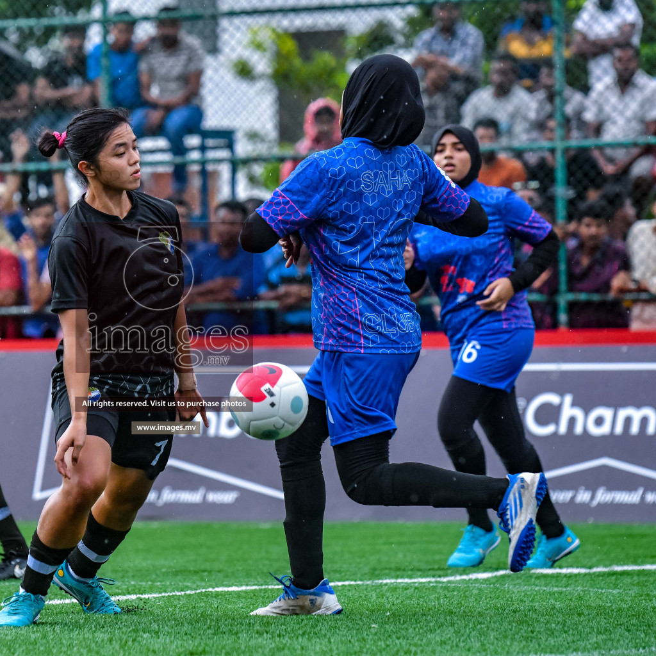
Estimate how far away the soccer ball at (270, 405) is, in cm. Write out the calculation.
Endpoints: (230, 401), (308, 401)
Actual span ≈ 29.0 cm
Apparent span = 308 - 230 = 78 px
Focal length ≈ 2180 px
Distance = focal length · actual span / apparent span = 2180 · 29.0 / 78 = 810.5 cm
